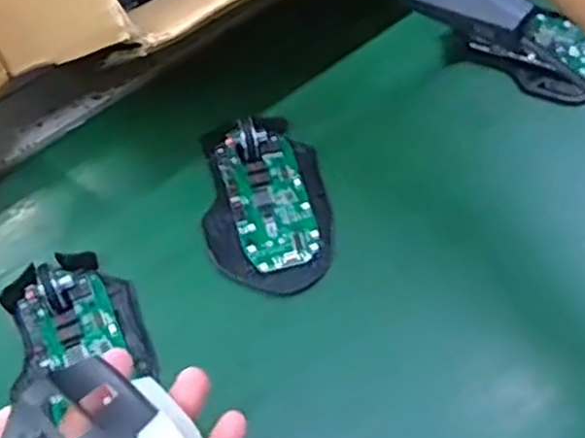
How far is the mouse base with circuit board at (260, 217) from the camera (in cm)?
44.9
